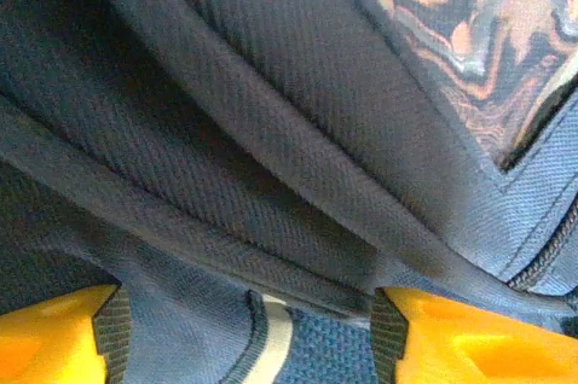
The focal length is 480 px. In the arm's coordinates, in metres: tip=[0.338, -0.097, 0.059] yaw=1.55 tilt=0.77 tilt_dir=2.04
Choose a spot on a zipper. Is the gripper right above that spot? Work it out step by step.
Zipper: at (533, 271)
Spot straight below the gripper: (227, 296)
Offset right in the picture ≈ 0.077 m
Offset up in the picture ≈ -0.005 m (as if seen from straight overhead; perspective puts the point's pixel above the landing spot)
Picture right, in the arm's axes = (cos(yaw), sin(yaw)) = (cos(1.55), sin(1.55)) = (0.021, 1.000)
Picture up, in the arm's axes = (-sin(yaw), cos(yaw)) = (-1.000, 0.021)
Move = offset right × picture right + offset up × picture up = 0.077 × (0.021, 1.000) + (-0.005) × (-1.000, 0.021) = (0.007, 0.077) m
New position = tip + move = (0.338, -0.097) + (0.007, 0.077) = (0.345, -0.020) m
Length of the move = √(0.007² + 0.077²) = 0.077 m
Lined up (within 0.02 m)? 0.077 ≥ 0.02, so no
